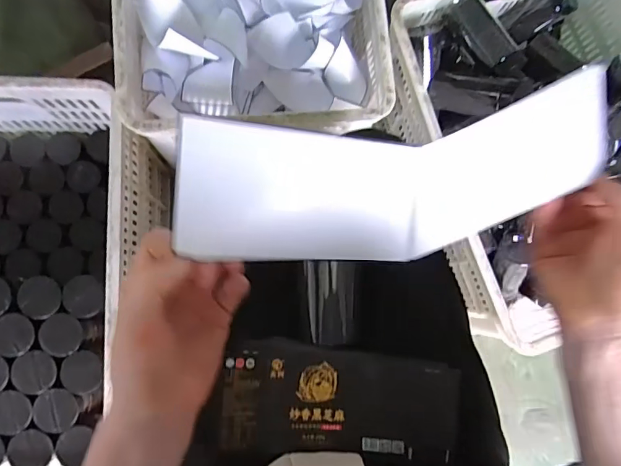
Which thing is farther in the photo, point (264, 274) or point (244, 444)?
point (264, 274)

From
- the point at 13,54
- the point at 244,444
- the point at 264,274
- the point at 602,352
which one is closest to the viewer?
the point at 602,352

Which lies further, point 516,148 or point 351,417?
point 351,417

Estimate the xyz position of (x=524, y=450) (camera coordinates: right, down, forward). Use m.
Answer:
(0.476, 0.486, 0.992)

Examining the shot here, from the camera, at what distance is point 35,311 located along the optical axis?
2.203 feet

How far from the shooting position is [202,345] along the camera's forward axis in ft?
1.059

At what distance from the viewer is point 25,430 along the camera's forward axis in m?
0.651

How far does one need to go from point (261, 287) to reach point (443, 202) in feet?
1.097

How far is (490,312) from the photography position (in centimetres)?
72.2

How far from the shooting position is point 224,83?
73.2cm

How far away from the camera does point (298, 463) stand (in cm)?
38.3

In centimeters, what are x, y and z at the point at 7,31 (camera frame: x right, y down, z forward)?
(-69.7, -46.2, 104.5)

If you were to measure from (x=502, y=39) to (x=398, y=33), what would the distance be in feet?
0.546

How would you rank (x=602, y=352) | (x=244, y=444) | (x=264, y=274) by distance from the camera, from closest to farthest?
(x=602, y=352), (x=244, y=444), (x=264, y=274)

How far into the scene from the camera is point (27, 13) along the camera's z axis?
1.050 m

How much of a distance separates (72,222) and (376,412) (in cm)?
67.2

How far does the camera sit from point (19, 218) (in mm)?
822

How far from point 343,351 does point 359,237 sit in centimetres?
15.2

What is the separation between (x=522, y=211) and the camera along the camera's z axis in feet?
1.142

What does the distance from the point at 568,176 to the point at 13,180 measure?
2.912ft

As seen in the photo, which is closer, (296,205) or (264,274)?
(296,205)

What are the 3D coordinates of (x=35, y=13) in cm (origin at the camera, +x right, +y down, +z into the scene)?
(-63.9, -50.9, 105.7)

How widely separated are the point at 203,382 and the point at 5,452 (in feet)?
1.772
